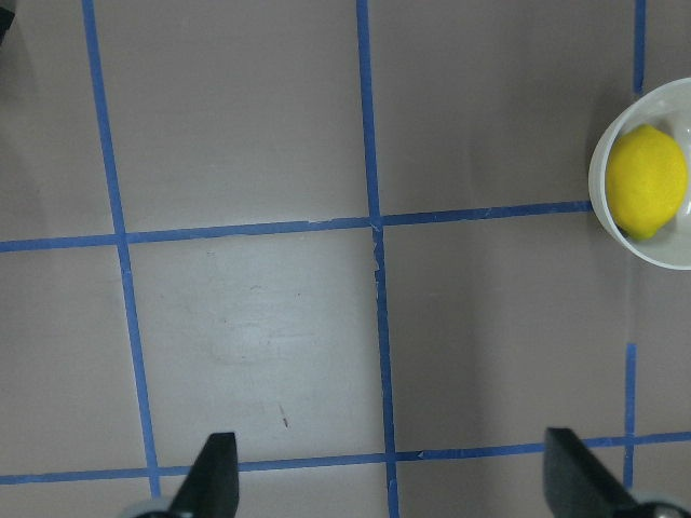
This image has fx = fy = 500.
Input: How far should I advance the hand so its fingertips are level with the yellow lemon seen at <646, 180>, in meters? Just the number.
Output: 0.25
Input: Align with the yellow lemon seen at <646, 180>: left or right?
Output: right
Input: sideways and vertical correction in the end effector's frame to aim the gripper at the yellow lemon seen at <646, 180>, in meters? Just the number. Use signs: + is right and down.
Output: 0.22, -0.09
